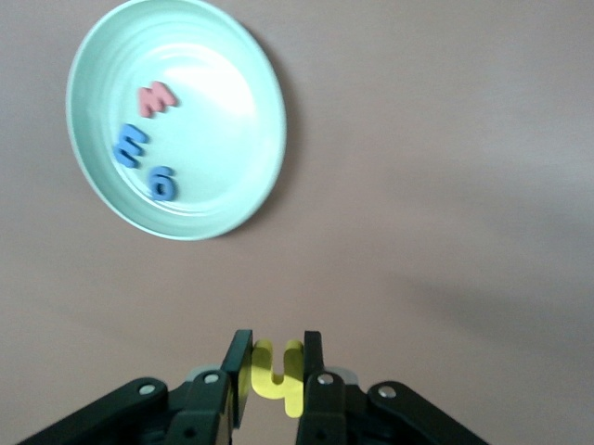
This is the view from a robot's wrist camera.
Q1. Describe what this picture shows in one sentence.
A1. A black gripper holds a yellow letter-shaped piece above a plain surface, near a mint green plate with one pink and two blue character-shaped pieces on it.

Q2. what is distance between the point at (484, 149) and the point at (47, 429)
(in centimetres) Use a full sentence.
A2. Measured in 3D, the distance from the point at (484, 149) to the point at (47, 429) is 30.7 centimetres.

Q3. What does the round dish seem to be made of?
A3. It seems to be made of smooth, shiny plastic.

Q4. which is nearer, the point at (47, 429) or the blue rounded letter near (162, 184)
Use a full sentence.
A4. Comparing the point at (47, 429) and the blue rounded letter near (162, 184), the smaller distance from the camera belongs to the point at (47, 429).

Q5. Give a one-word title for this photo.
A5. Sorting

